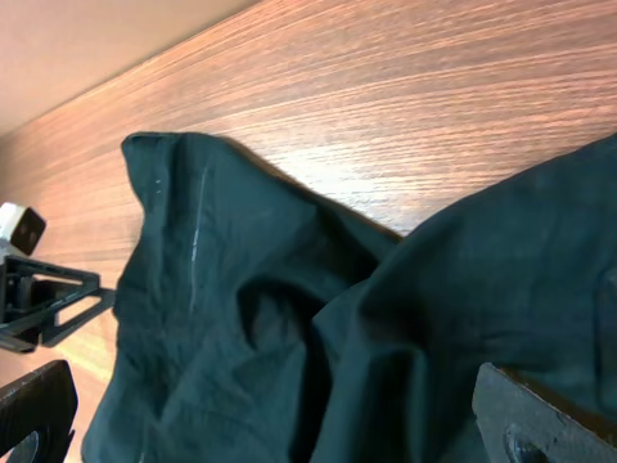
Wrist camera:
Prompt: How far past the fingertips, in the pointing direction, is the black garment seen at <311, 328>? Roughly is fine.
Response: About 0.16 m

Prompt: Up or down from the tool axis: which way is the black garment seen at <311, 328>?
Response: Down

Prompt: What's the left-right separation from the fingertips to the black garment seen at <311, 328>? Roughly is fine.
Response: Right by 0.02 m

